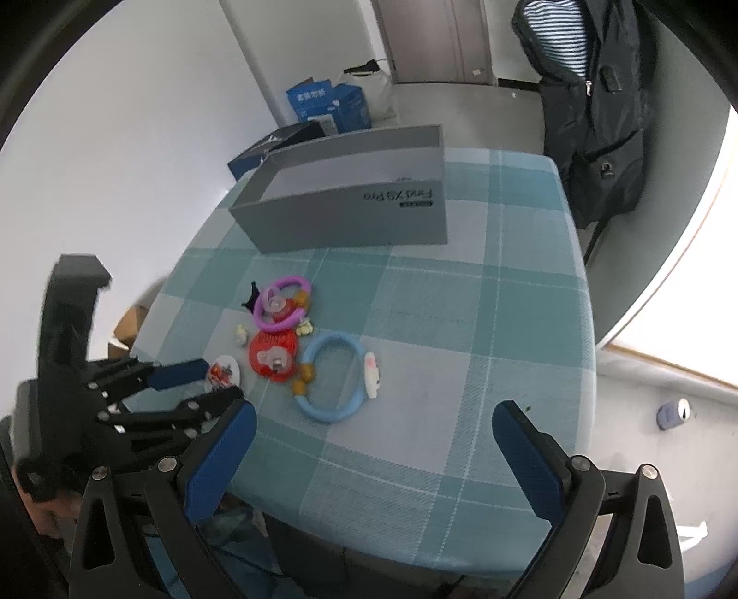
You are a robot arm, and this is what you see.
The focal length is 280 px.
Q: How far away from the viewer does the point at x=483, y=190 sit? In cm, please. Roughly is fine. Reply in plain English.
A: The range from the camera to the point at x=483, y=190 is 24 centimetres.
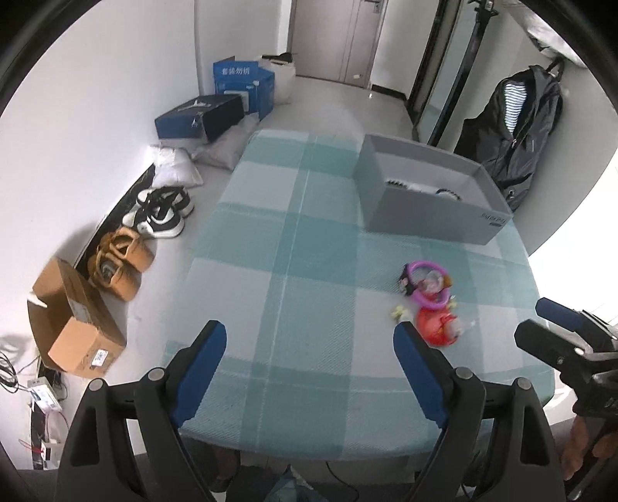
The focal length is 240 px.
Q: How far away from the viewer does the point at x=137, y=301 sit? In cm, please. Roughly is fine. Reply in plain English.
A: The range from the camera to the point at x=137, y=301 is 57 centimetres.
